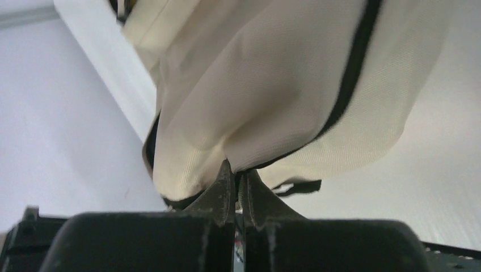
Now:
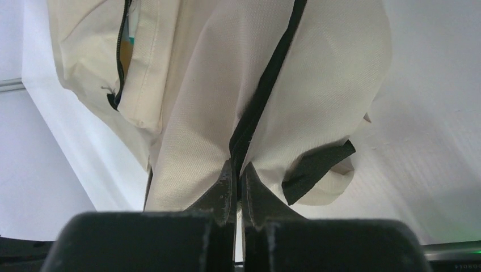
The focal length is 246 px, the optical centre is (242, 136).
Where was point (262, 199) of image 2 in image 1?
on the gripper
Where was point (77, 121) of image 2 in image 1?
[116, 54]
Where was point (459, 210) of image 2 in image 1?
out of view
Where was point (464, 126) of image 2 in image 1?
out of view
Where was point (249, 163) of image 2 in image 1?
moved
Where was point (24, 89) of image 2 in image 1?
[59, 16]
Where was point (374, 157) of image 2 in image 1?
out of view
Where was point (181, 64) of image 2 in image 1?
out of view
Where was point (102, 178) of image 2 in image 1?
[147, 117]
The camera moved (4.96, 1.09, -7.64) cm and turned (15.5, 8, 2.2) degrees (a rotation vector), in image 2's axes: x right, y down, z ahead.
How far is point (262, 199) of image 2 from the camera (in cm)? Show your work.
Match in image 1: it moves with the camera, so can't triangulate
Depth by eye ≈ 8.6 cm
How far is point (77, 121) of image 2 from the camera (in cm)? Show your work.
Match in image 1: (116, 54)
Lens distortion: small
Corrected for the turn = (116, 54) rotated by (-15.5, -8, -2.2) degrees = (75, 125)
Disparity in y = 125 - 121 = 4 px, too small to triangulate
Depth by eye ≈ 59.5 cm
